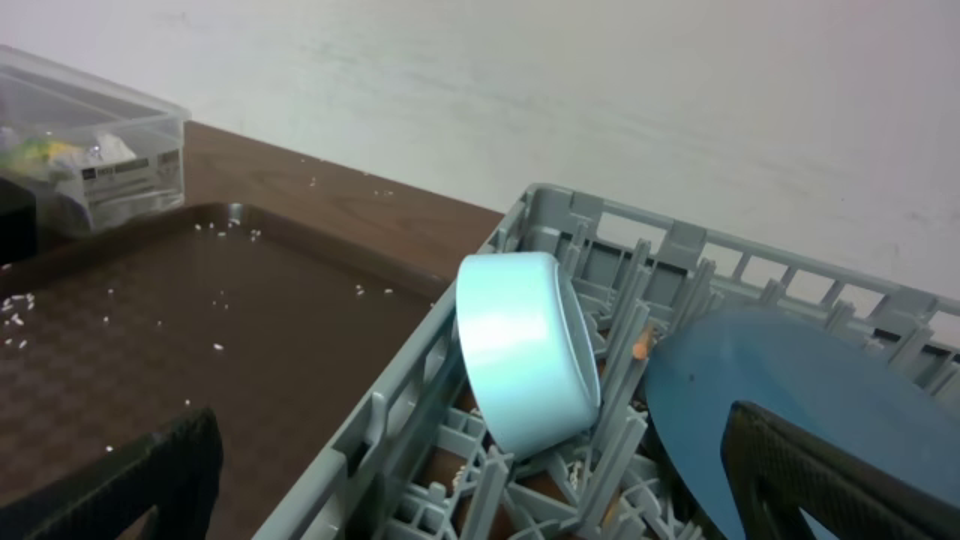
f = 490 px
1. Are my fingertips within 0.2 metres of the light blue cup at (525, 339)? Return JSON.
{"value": true}
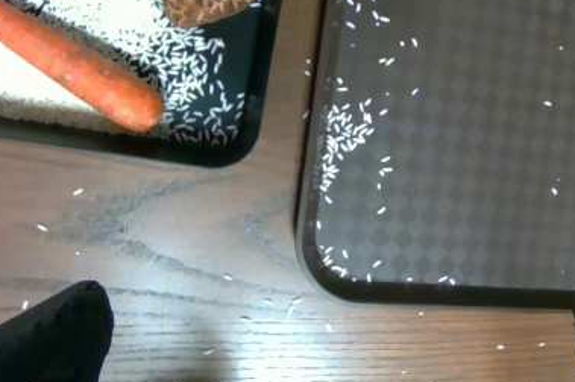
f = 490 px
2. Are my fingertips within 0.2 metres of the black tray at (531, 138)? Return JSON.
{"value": false}
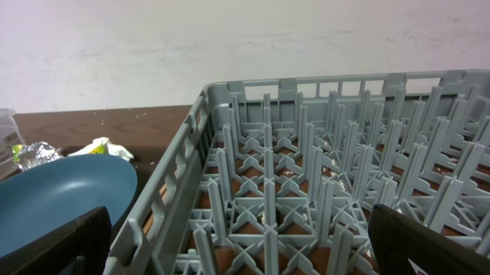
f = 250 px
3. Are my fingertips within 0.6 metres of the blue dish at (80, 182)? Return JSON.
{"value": true}
